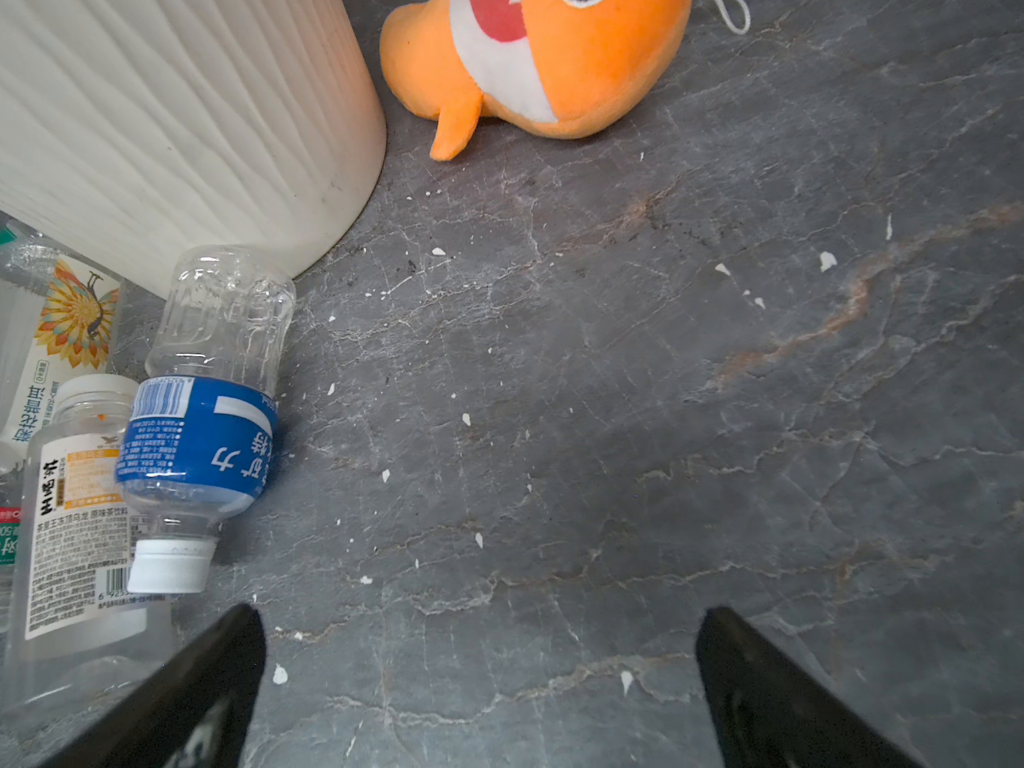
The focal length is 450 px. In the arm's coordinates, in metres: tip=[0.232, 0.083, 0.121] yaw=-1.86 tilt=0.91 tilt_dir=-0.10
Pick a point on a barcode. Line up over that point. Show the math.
Barcode: at (164, 393)
Going straight down, the gripper lands at: (538, 602)
Gap right in the picture ≈ -0.159 m
Gap up in the picture ≈ 0.083 m
Picture right, in the arm's axes = (cos(yaw), sin(yaw)) = (cos(-1.86), sin(-1.86)) = (-0.285, -0.958)
Picture up, in the arm's axes = (-sin(yaw), cos(yaw)) = (0.958, -0.285)
Move = gap right × picture right + gap up × picture up = -0.159 × (-0.285, -0.958) + 0.083 × (0.958, -0.285) = (0.125, 0.129) m
New position = tip + move = (0.232, 0.083) + (0.125, 0.129) = (0.357, 0.212) m
Distance to move = √(0.125² + 0.129²) = 0.180 m
Lined up to begin with (within 0.02 m)? 0.180 ≥ 0.02, so no
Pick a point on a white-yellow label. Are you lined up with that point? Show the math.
White-yellow label: at (71, 341)
Going straight down, the gripper lands at: (538, 602)
Gap right in the picture ≈ -0.283 m
Gap up in the picture ≈ 0.140 m
Picture right, in the arm's axes = (cos(yaw), sin(yaw)) = (cos(-1.86), sin(-1.86)) = (-0.285, -0.958)
Picture up, in the arm's axes = (-sin(yaw), cos(yaw)) = (0.958, -0.285)
Move = gap right × picture right + gap up × picture up = -0.283 × (-0.285, -0.958) + 0.140 × (0.958, -0.285) = (0.215, 0.231) m
New position = tip + move = (0.232, 0.083) + (0.215, 0.231) = (0.447, 0.314) m
Distance to move = √(0.215² + 0.231²) = 0.316 m
Lined up (within 0.02 m)? 0.316 ≥ 0.02, so no
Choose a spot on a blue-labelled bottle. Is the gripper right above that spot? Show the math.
Blue-labelled bottle: at (195, 457)
Going straight down, the gripper lands at: (538, 602)
Gap right in the picture ≈ -0.143 m
Gap up in the picture ≈ 0.057 m
Picture right, in the arm's axes = (cos(yaw), sin(yaw)) = (cos(-1.86), sin(-1.86)) = (-0.285, -0.958)
Picture up, in the arm's axes = (-sin(yaw), cos(yaw)) = (0.958, -0.285)
Move = gap right × picture right + gap up × picture up = -0.143 × (-0.285, -0.958) + 0.057 × (0.958, -0.285) = (0.095, 0.121) m
New position = tip + move = (0.232, 0.083) + (0.095, 0.121) = (0.327, 0.204) m
Distance to move = √(0.095² + 0.121²) = 0.154 m
Lined up (within 0.02 m)? 0.154 ≥ 0.02, so no
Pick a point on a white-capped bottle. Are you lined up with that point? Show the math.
White-capped bottle: at (89, 637)
Going straight down, the gripper lands at: (538, 602)
Gap right in the picture ≈ -0.185 m
Gap up in the picture ≈ -0.010 m
Picture right, in the arm's axes = (cos(yaw), sin(yaw)) = (cos(-1.86), sin(-1.86)) = (-0.285, -0.958)
Picture up, in the arm's axes = (-sin(yaw), cos(yaw)) = (0.958, -0.285)
Move = gap right × picture right + gap up × picture up = -0.185 × (-0.285, -0.958) + (-0.010) × (0.958, -0.285) = (0.043, 0.180) m
New position = tip + move = (0.232, 0.083) + (0.043, 0.180) = (0.275, 0.263) m
Distance to move = √(0.043² + 0.180²) = 0.185 m
Lined up (within 0.02 m)? 0.185 ≥ 0.02, so no
